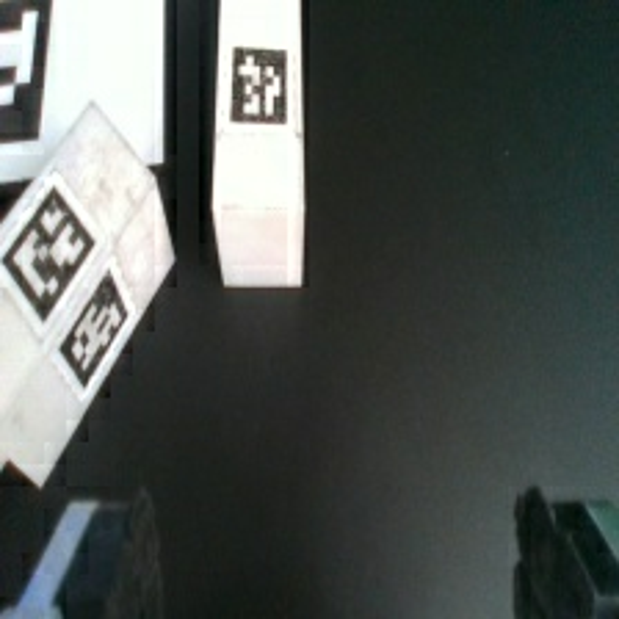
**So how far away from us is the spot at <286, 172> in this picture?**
14.7 cm

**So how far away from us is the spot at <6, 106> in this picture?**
18.5 cm

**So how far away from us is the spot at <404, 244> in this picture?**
17.8 cm

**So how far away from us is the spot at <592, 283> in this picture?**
17.8 cm

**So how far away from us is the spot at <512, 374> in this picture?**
16.5 cm

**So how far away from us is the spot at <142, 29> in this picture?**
20.1 cm

